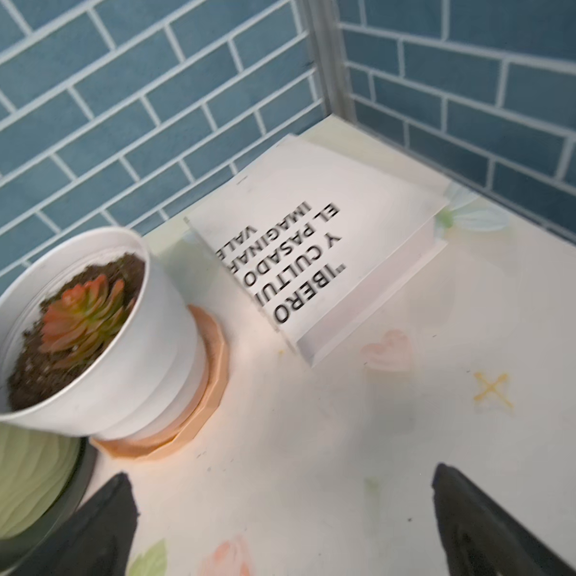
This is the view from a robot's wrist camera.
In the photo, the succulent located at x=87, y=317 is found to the left of the gripper.
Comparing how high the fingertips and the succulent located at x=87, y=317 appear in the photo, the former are lower.
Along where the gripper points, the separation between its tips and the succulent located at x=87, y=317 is 12.6 centimetres.
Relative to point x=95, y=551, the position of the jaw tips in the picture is higher.
